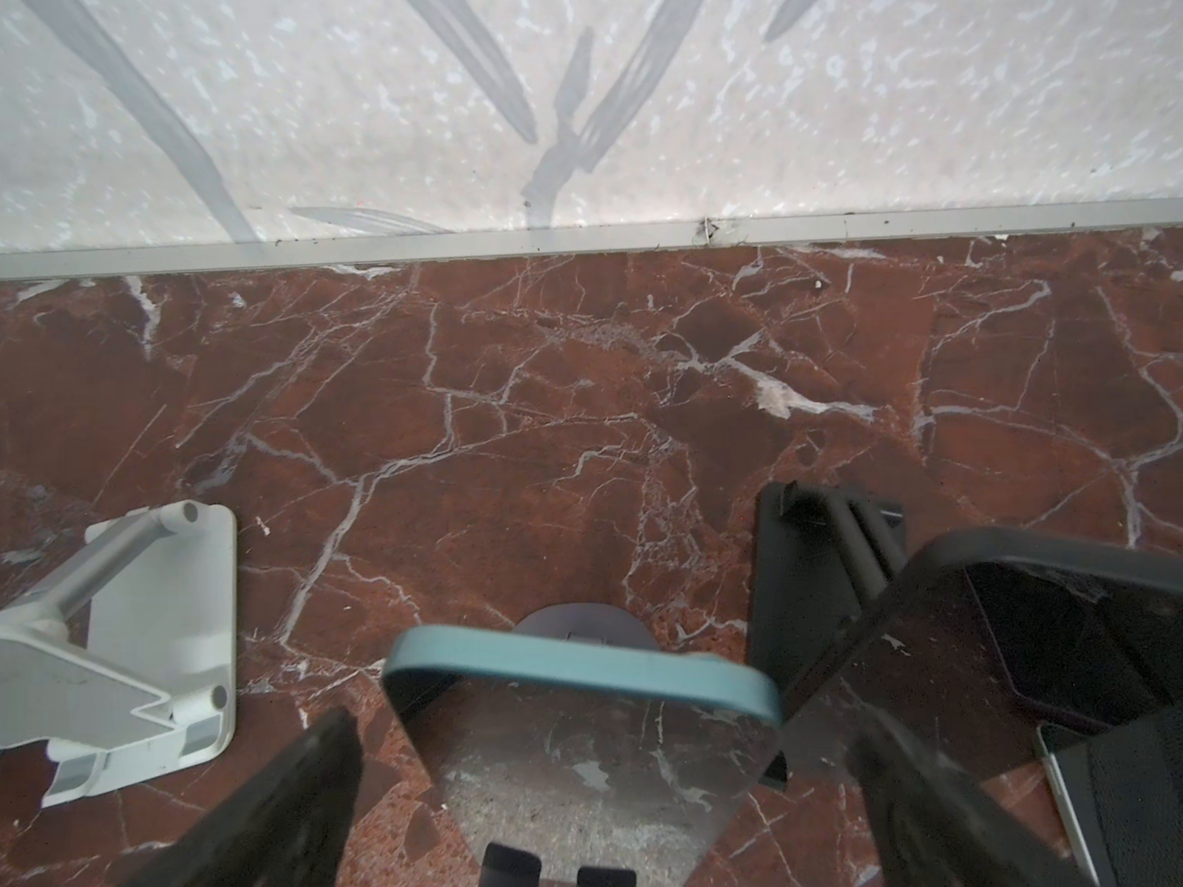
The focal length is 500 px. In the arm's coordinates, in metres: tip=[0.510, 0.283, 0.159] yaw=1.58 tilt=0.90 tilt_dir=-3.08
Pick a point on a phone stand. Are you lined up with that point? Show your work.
Phone stand: at (800, 592)
Going straight down, the gripper lands at: (594, 733)
Offset right in the picture ≈ 0.086 m
Offset up in the picture ≈ 0.045 m
Picture right, in the arm's axes = (cos(yaw), sin(yaw)) = (cos(1.58), sin(1.58)) = (-0.009, 1.000)
Picture up, in the arm's axes = (-sin(yaw), cos(yaw)) = (-1.000, -0.009)
Move = offset right × picture right + offset up × picture up = 0.086 × (-0.009, 1.000) + 0.045 × (-1.000, -0.009) = (-0.046, 0.086) m
Target = tip + move = (0.510, 0.283) + (-0.046, 0.086) = (0.464, 0.369) m
Length of the move = √((-0.046)² + 0.086²) = 0.098 m
Lined up (within 0.02 m)? 0.098 ≥ 0.02, so no
